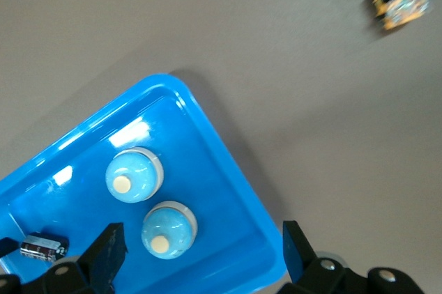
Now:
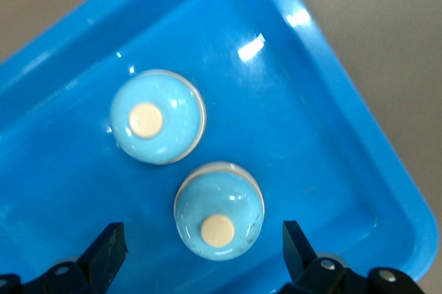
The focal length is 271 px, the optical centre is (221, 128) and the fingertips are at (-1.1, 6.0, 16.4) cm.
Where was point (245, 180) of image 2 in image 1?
[182, 214]
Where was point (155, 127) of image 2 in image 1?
[126, 187]
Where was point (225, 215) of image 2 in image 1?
[165, 235]
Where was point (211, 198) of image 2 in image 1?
[159, 225]
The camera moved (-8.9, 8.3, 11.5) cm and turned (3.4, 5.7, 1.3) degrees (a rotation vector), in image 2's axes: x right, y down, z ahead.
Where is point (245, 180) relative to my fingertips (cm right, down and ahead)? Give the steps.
Match in image 1: (182, 214)
Lens distortion: small
Without the rotation = (182, 214) rotated by (-3.4, -5.7, -1.3) degrees = (155, 235)
Shift in x = 155 - 245 = -90 px
Pixels from centre = 155 - 221 = -66 px
Depth = (focal length × move right - pixels from centre × move ahead) / shift = (271 × (-8.9) - (-66) × 11.5) / (-90) = (-2411.9 - (-759)) / (-90) = -1652.9 / (-90) = 18.4 cm
Right of the camera = (x - centre x) × depth / focal length = (245 - 221) × 18.4 / 271 = 1.6 cm
Down from the camera = (y - centre y) × depth / focal length = (180 - 128) × 18.4 / 271 = 3.5 cm
From the fingertips = (right, down, depth) - fingertips = (1.6, 3.5, 18.4) - (-1.1, 6.0, 16.4) = (2.7, -2.5, 2.0) cm
Between the fingers? no
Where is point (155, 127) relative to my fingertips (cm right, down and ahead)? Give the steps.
Match in image 1: (126, 187)
Lens distortion: small
Without the rotation = (126, 187) rotated by (-3.4, -5.7, -1.3) degrees = (94, 210)
Shift in y = 210 - 127 = 83 px
Pixels from centre = 210 - 128 = 82 px
Depth = (focal length × move down - pixels from centre × move ahead) / shift = (271 × 8.3 - 82 × 11.5) / 83 = (2249.3 - 943) / 83 = 1306.3 / 83 = 15.7 cm
Right of the camera = (x - centre x) × depth / focal length = (155 - 221) × 15.7 / 271 = -3.8 cm
Down from the camera = (y - centre y) × depth / focal length = (127 - 128) × 15.7 / 271 = -0.1 cm
From the fingertips = (right, down, depth) - fingertips = (-3.8, -0.1, 15.7) - (-1.1, 6.0, 16.4) = (-2.7, -6.1, -0.7) cm
Between the fingers? no
